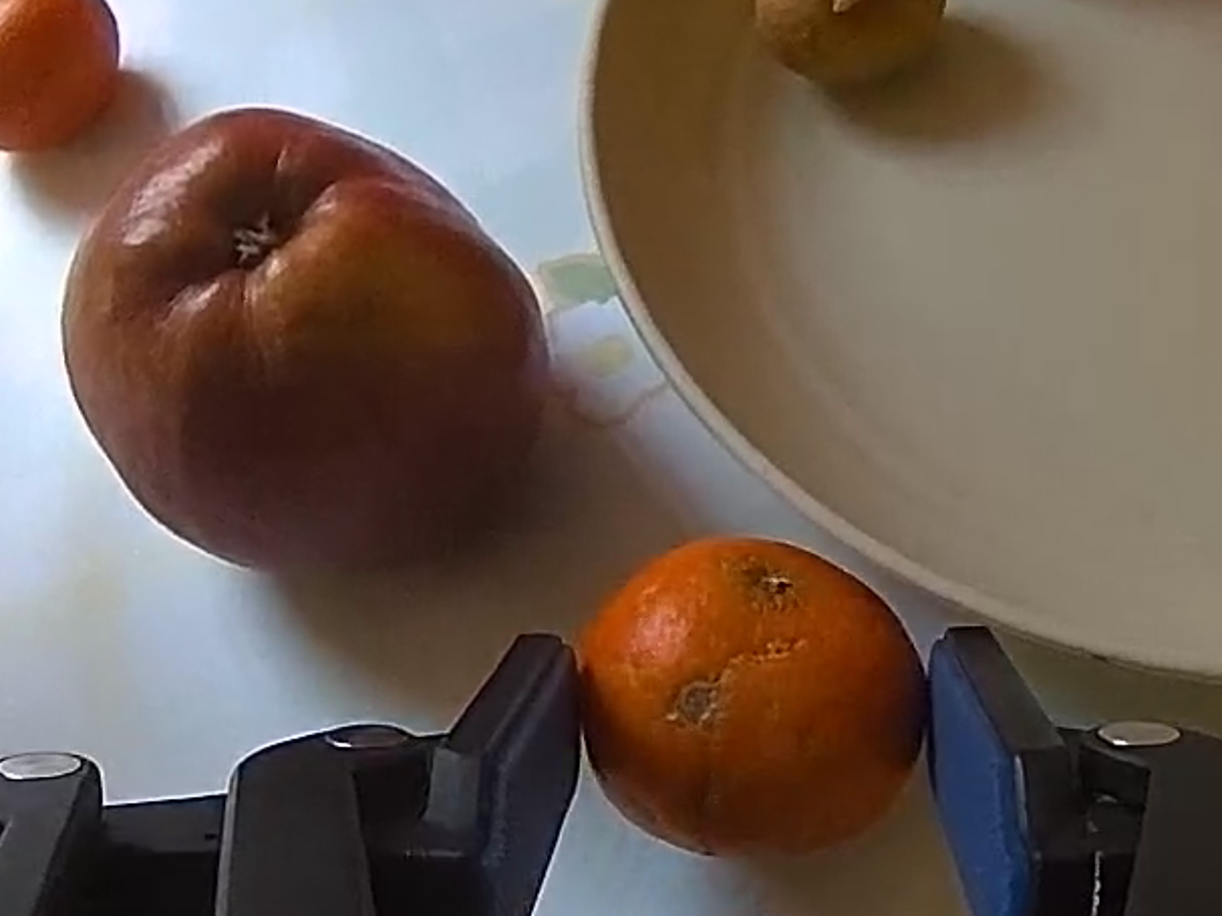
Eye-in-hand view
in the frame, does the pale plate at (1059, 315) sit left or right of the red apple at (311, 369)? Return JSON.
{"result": "right"}

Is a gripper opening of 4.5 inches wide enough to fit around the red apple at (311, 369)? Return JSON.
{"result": true}

